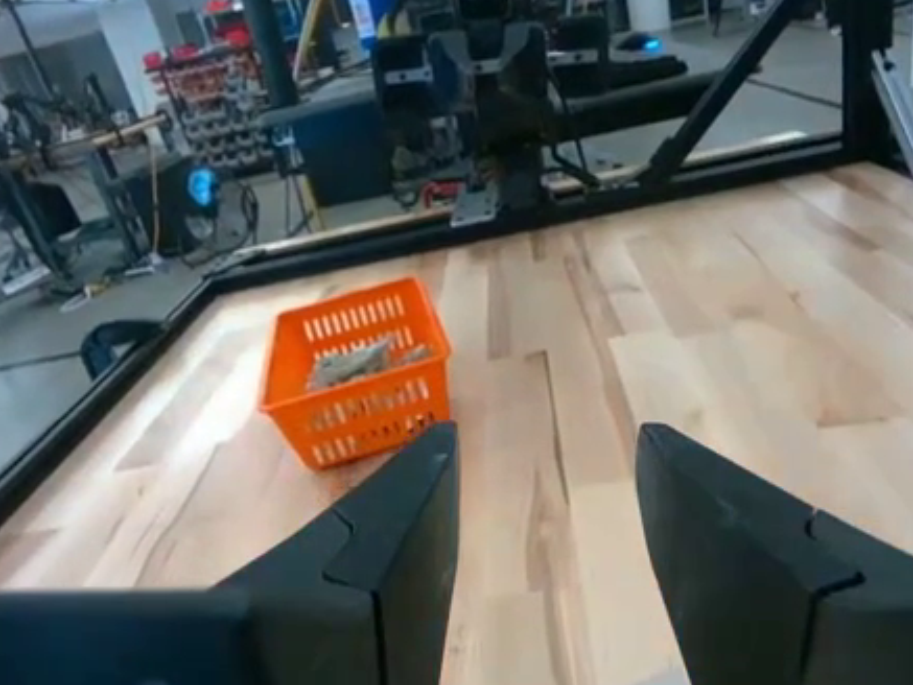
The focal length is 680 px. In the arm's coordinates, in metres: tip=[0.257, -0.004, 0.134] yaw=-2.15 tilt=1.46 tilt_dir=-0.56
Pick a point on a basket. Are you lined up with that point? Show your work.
Basket: pixel (354, 383)
Spot straight below the gripper: below the image
Gap right in the image ≈ -0.111 m
Gap up in the image ≈ 0.238 m
Image right, in the arm's axes = (cos(yaw), sin(yaw)) = (cos(-2.15), sin(-2.15)) = (-0.547, -0.837)
Image up, in the arm's axes = (-sin(yaw), cos(yaw)) = (0.837, -0.547)
Move = gap right · image right + gap up · image up = -0.111 · (-0.547, -0.837) + 0.238 · (0.837, -0.547) = (0.260, -0.037) m
Target = tip + move = (0.257, -0.004) + (0.260, -0.037) = (0.517, -0.041) m
Length of the move = √(0.260² + (-0.037)²) = 0.263 m
Lined up (within 0.02 m)? 0.263 ≥ 0.02, so no
